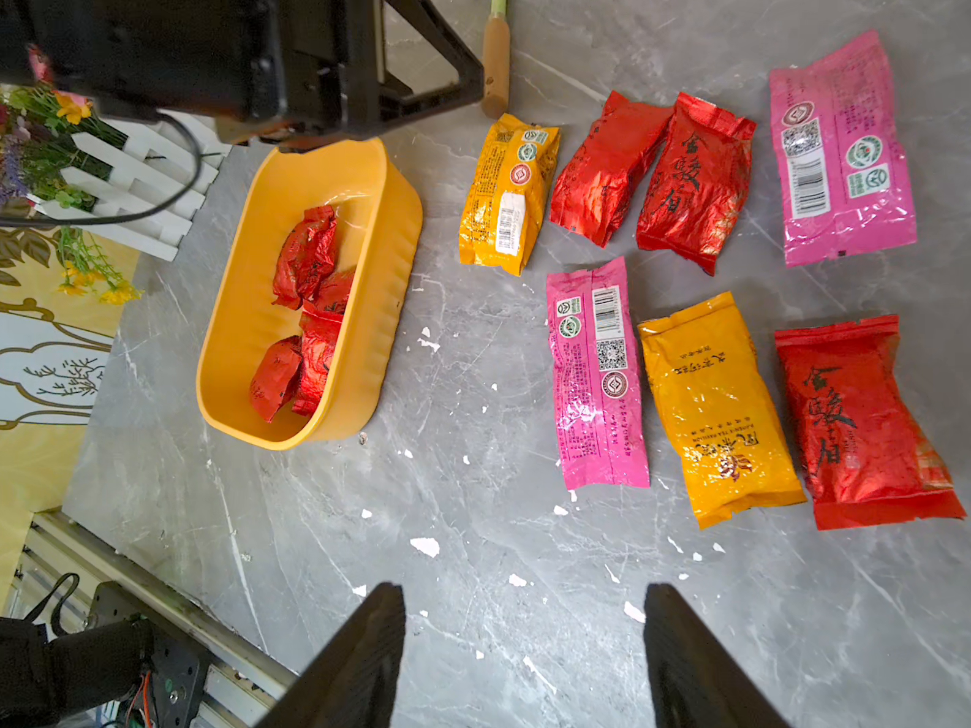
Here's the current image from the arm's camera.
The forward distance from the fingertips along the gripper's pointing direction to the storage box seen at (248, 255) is 318 mm.
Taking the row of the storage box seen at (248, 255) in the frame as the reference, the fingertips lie below it.
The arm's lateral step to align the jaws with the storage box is 250 mm left.
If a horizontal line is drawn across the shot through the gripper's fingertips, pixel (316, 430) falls above it.
